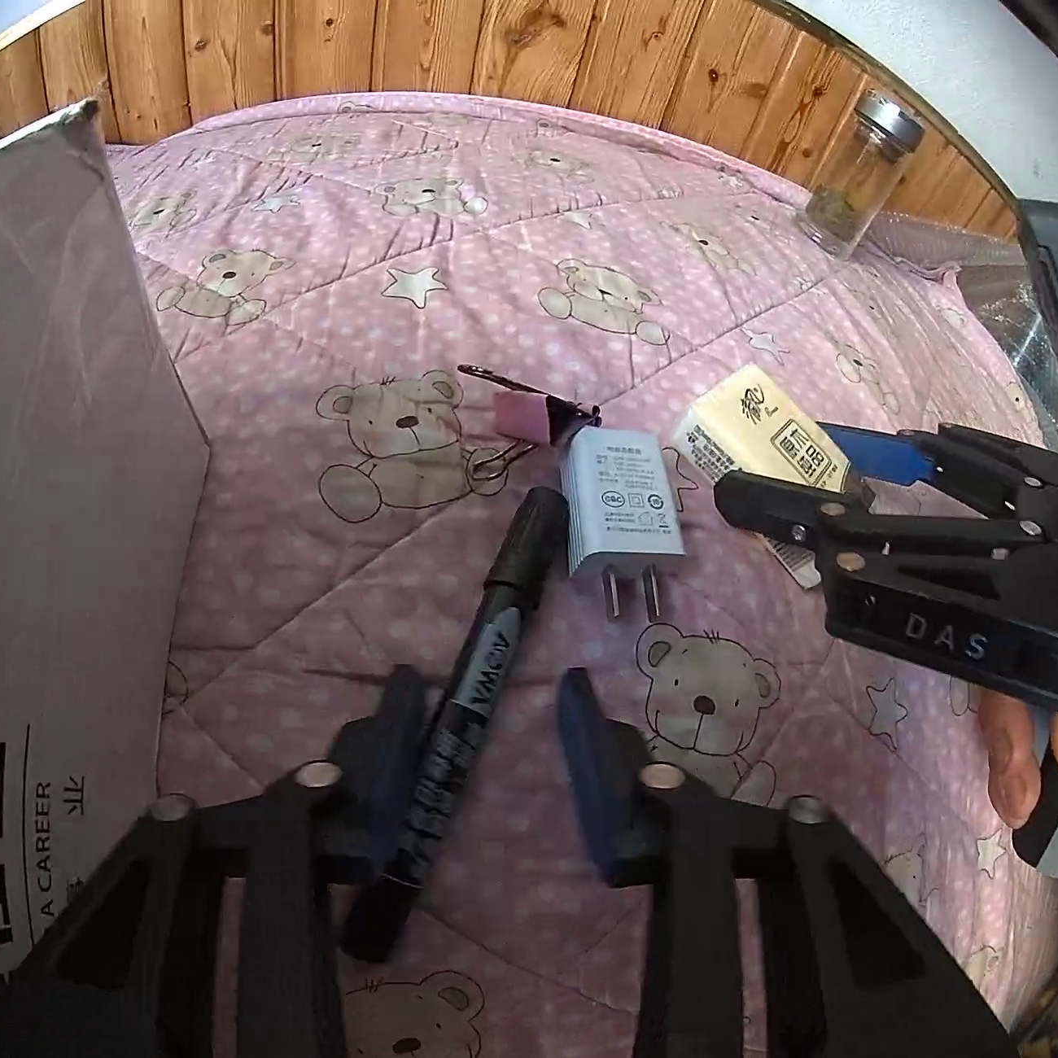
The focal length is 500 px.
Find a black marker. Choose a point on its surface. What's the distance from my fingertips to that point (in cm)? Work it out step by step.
Where the fingertips would meet: at (487, 681), depth ~ 13.1 cm
Black marker: at (536, 534), depth ~ 13.7 cm
Forward = object depth - fingertip depth = 13.7 - 13.1 = 0.6 cm
Right of the fingertips ~ 1.3 cm
Down from the fingertips ~ -3.9 cm
Total distance = sqrt(forward**2 + right**2 + down**2) = sqrt(0.6**2 + 1.3**2 + (-3.9)**2) = 4.2 cm
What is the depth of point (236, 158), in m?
0.248
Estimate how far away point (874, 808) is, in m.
0.121
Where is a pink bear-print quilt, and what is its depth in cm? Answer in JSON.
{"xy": [333, 251], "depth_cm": 19.9}
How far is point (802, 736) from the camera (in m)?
0.131
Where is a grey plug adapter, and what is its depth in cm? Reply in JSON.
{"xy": [618, 490], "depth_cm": 13.7}
